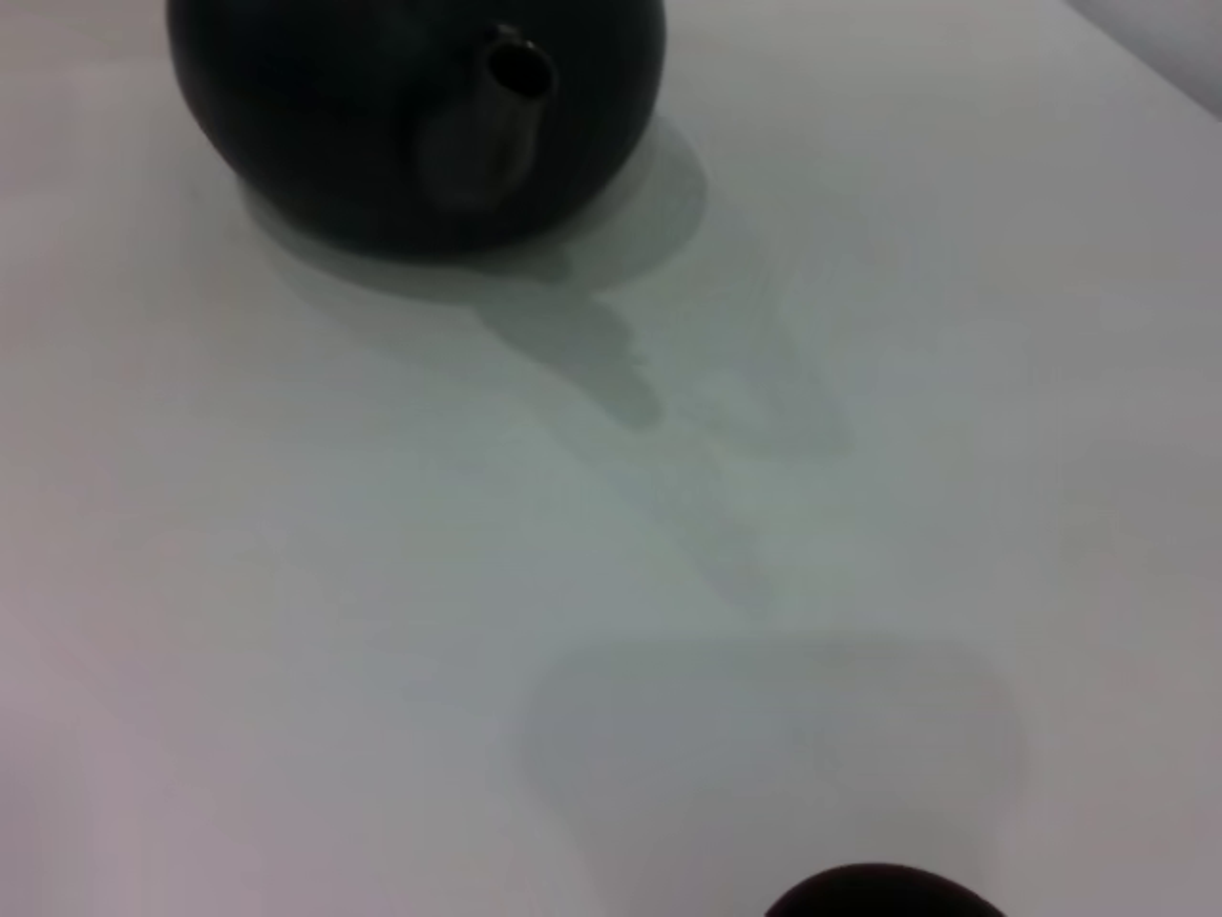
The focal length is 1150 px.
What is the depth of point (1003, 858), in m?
0.22
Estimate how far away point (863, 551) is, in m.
0.26
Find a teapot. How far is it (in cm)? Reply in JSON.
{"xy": [413, 113], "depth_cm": 26.4}
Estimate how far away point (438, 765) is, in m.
0.22
